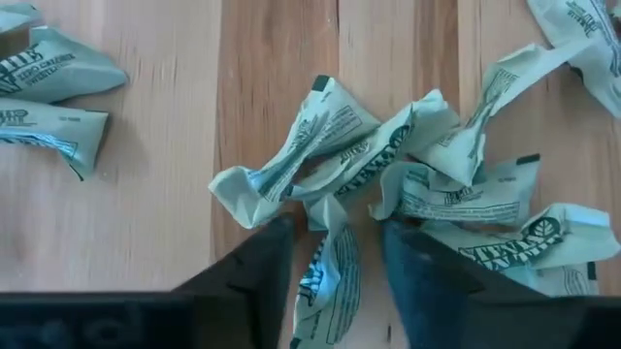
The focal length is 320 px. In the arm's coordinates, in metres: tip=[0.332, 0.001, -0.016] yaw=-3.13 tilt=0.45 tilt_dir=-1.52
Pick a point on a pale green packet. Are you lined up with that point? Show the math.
Pale green packet: at (61, 129)
Where the gripper would land: (341, 232)
Error right in the picture: about -0.084 m
Error up in the picture: about 0.032 m
Picture right, in the arm's axes = (cos(yaw), sin(yaw)) = (cos(-3.13), sin(-3.13)) = (-1.000, -0.012)
Picture up, in the arm's axes = (-sin(yaw), cos(yaw)) = (0.012, -1.000)
Move = error right * picture right + error up * picture up = -0.084 * (-1.000, -0.012) + 0.032 * (0.012, -1.000) = (0.084, -0.031) m
Target = tip + move = (0.332, 0.001) + (0.084, -0.031) = (0.416, -0.030) m
Distance to move = sqrt(0.084^2 + (-0.031)^2) = 0.090 m
Lined up (within 0.02 m)? 0.090 >= 0.02, so no
